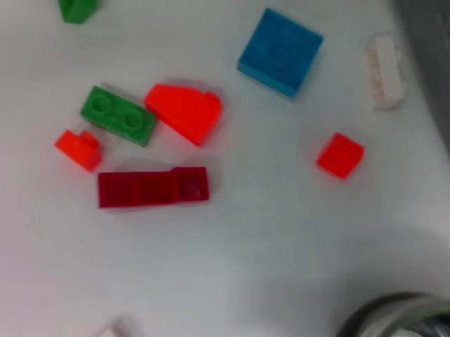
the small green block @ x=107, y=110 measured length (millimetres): 32
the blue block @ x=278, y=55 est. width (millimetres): 31
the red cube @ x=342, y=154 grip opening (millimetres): 16
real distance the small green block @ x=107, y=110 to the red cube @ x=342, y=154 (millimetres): 111
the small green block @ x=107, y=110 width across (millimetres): 16
